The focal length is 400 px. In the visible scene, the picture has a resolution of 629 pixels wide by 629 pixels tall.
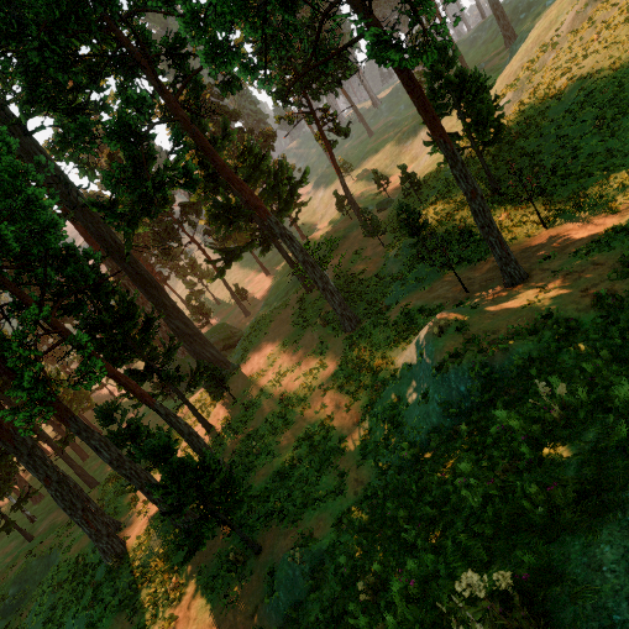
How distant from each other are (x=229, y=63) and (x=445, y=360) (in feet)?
40.1

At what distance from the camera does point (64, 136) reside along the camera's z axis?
24.0m

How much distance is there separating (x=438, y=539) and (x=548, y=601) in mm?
4536

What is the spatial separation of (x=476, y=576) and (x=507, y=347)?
10339 millimetres

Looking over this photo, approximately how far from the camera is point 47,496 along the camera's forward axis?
3922 cm

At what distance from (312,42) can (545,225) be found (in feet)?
75.7

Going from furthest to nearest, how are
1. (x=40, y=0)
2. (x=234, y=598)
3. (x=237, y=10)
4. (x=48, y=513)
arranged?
(x=48, y=513) > (x=40, y=0) > (x=234, y=598) > (x=237, y=10)

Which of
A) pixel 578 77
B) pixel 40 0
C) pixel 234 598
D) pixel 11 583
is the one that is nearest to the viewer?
pixel 234 598

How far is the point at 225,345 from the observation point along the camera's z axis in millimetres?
43244

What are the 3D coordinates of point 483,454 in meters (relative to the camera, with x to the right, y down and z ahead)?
(3.82, 3.16, 8.84)

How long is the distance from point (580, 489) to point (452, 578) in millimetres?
2215

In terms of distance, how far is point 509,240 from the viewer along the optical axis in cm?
1891

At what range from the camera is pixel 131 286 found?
39.5 meters

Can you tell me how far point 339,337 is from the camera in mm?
26204

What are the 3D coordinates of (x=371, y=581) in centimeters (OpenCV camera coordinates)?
(130, 609, 895)

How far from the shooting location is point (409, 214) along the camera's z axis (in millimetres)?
22301

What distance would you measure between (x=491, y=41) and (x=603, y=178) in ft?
187

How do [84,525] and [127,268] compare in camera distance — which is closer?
[84,525]

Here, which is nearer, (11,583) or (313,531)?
(313,531)

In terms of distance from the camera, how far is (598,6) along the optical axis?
2535cm

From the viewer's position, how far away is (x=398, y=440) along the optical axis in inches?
553

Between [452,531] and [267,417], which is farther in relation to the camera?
[267,417]

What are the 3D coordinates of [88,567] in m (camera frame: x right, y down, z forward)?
(-12.27, 13.79, 21.51)
